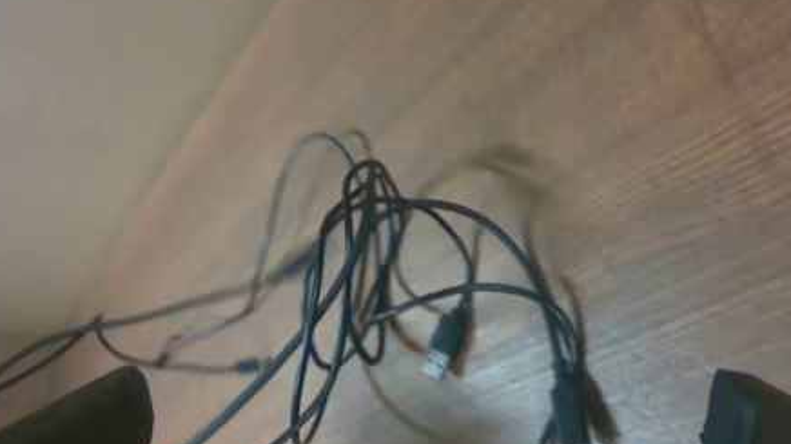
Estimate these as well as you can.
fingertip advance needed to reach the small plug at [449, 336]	164 mm.
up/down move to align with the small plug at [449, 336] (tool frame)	Down: 120 mm.
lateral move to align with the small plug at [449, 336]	Right: 5 mm.
